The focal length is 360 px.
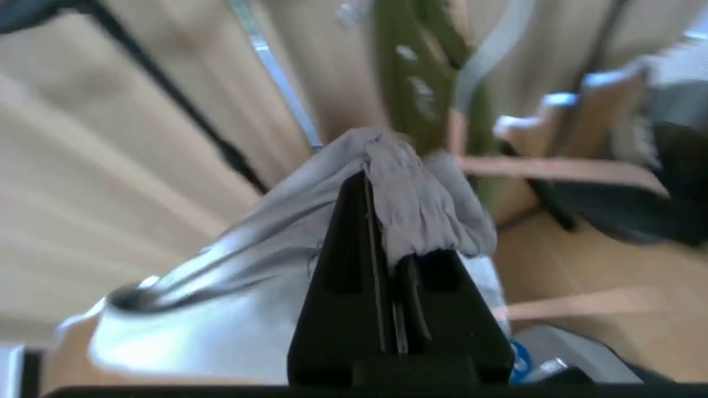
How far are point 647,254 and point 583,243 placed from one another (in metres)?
0.18

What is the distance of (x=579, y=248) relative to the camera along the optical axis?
1.15 m

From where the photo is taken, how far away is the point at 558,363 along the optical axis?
0.83 m

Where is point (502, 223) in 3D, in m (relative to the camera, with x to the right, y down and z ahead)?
(0.521, 0.083, 1.223)

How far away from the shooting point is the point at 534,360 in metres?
0.88

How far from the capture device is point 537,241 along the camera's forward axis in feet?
3.87

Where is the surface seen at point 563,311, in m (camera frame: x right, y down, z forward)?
(0.651, 0.342, 1.083)

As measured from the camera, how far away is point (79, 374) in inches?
54.35

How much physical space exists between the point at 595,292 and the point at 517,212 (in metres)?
0.33

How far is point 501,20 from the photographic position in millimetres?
790

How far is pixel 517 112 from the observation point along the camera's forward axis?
1.10m

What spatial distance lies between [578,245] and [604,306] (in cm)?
19.5

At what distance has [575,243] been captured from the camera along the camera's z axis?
1.15m

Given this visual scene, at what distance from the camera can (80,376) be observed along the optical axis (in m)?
1.38

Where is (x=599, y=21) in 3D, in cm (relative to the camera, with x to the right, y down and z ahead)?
(64.1, -46.1, 91.2)

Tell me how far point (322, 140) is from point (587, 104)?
36.15 inches

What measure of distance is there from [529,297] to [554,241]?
0.688 ft

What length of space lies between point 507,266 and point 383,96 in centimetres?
71.1
